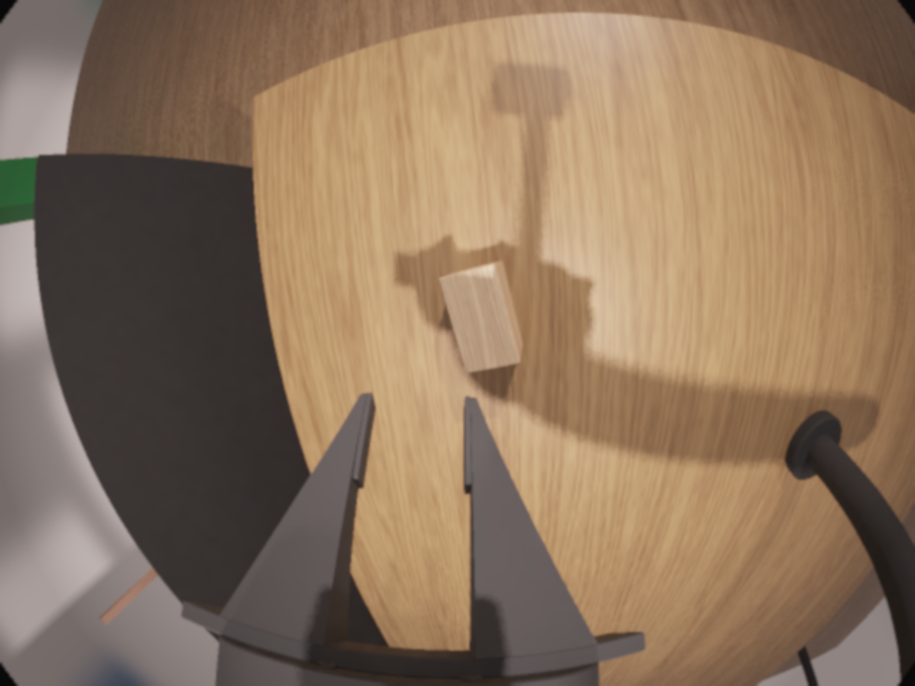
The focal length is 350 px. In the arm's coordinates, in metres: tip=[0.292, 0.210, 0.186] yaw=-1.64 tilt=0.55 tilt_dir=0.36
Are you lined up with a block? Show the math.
Block: pixel (483, 316)
Spot straight below the gripper: (482, 318)
Gap right in the image ≈ 0.001 m
Gap up in the image ≈ 0.002 m
Image right, in the arm's axes = (cos(yaw), sin(yaw)) = (cos(-1.64), sin(-1.64)) = (-0.069, -0.998)
Image up, in the arm's axes = (-sin(yaw), cos(yaw)) = (0.998, -0.069)
Move = gap right × image right + gap up × image up = 0.001 × (-0.069, -0.998) + 0.002 × (0.998, -0.069) = (0.002, -0.001) m
New position = tip + move = (0.292, 0.210) + (0.002, -0.001) = (0.294, 0.209) m
Distance to move = √(0.002² + (-0.001)²) = 0.002 m
Lined up (within 0.02 m)? 0.002 < 0.02, so yes
